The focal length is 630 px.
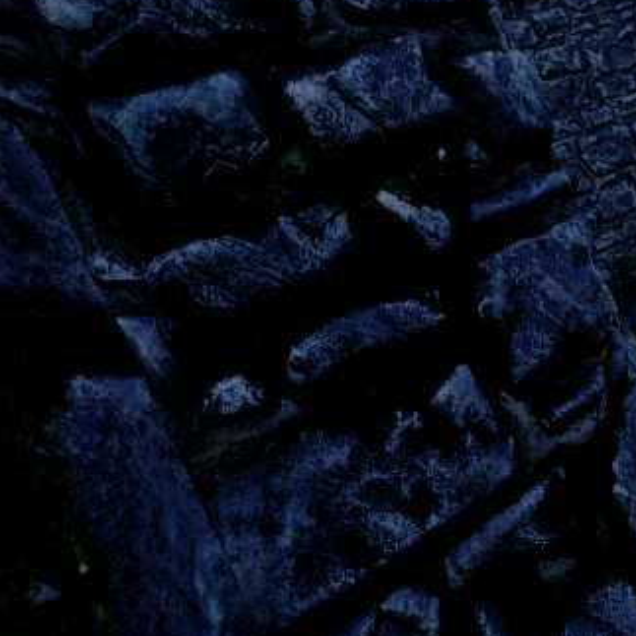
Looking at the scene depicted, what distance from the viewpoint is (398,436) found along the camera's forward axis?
5.44 ft

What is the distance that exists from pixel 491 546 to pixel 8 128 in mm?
1425

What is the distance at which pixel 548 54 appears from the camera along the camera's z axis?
10854mm

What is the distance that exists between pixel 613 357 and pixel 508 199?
2.17 feet

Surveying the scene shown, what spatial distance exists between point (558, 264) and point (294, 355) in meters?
0.99

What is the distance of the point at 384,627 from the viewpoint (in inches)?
60.2

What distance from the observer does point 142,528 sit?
968 millimetres

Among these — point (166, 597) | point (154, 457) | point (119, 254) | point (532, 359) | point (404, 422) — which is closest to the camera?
point (166, 597)

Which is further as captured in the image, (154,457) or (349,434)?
(349,434)

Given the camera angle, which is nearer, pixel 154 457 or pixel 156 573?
pixel 156 573

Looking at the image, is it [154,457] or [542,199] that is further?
[542,199]

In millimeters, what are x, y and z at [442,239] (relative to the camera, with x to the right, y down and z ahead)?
(375, -230, 1849)

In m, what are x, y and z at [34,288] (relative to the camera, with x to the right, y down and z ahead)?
(-0.40, -0.04, 0.98)

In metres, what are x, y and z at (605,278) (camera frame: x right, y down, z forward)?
(5.04, -0.68, 10.46)

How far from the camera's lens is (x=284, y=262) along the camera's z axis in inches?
66.1

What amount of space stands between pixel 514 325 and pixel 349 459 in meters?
0.69

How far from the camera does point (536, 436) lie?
69.2 inches

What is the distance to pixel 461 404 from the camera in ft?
5.67

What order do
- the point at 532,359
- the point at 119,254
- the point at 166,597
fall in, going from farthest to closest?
the point at 532,359 > the point at 119,254 > the point at 166,597

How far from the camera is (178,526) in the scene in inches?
40.6

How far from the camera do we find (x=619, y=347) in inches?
83.1

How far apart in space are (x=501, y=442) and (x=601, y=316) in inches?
26.2

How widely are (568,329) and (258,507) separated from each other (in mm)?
1135
